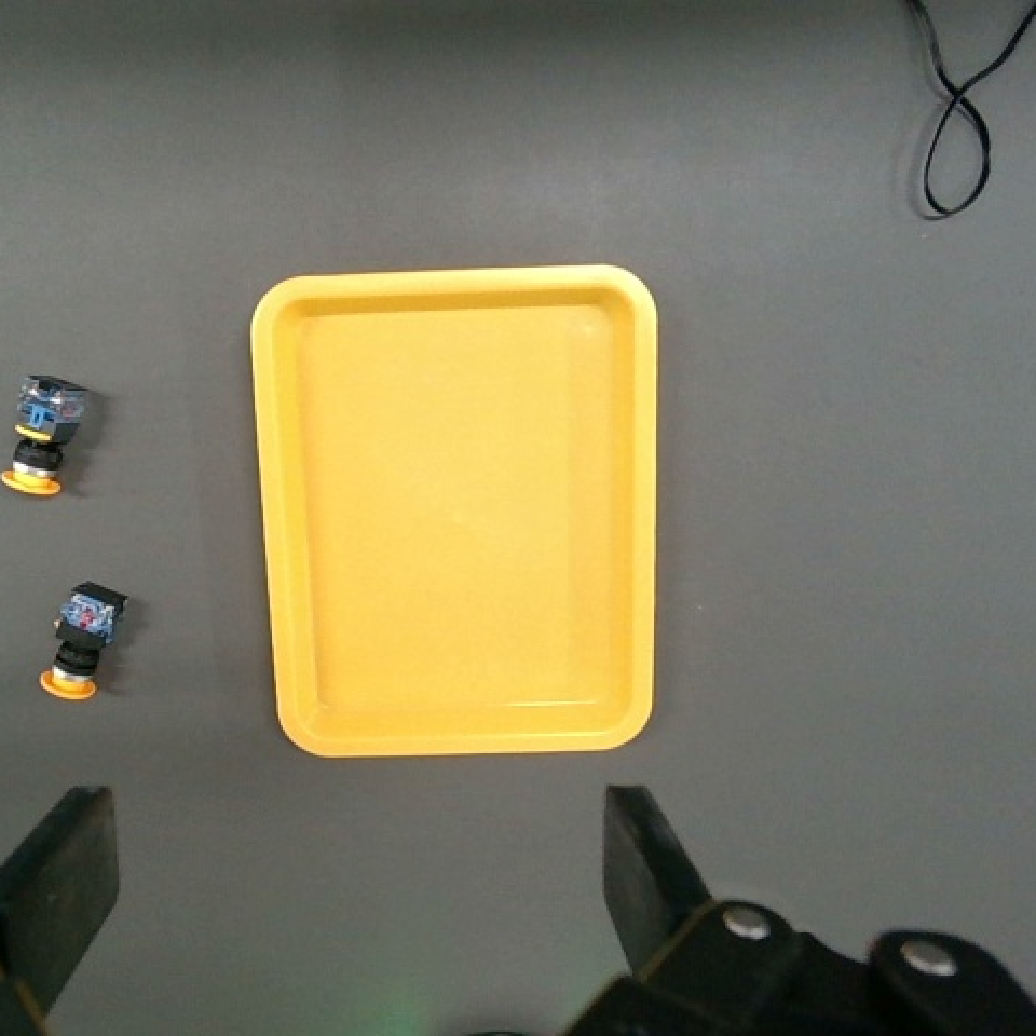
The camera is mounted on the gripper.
What's the yellow tray's width?
26.5 cm
How far off is the yellow tray from whoever took this picture?
58.2 cm
